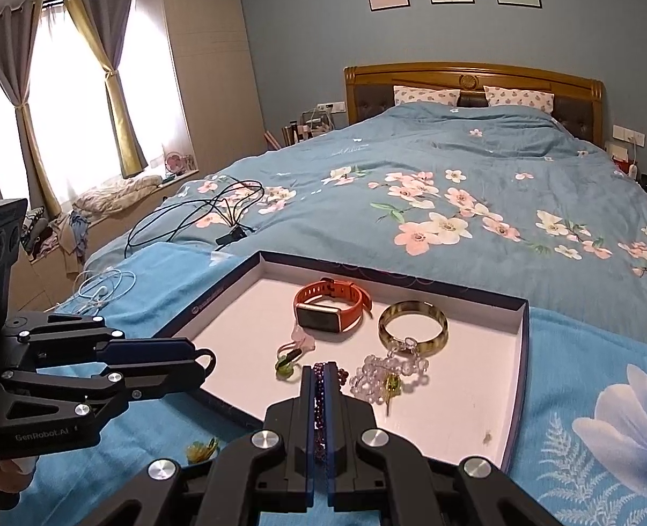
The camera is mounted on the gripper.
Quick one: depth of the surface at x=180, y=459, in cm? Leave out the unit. 19.1
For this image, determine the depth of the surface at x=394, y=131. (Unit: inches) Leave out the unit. 60.5
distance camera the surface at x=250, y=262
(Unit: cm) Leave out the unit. 37.7
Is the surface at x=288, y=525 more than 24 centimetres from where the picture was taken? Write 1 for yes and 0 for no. 0
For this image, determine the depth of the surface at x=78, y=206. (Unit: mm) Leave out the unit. 1798
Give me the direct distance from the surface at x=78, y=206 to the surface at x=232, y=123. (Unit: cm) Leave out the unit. 142.5
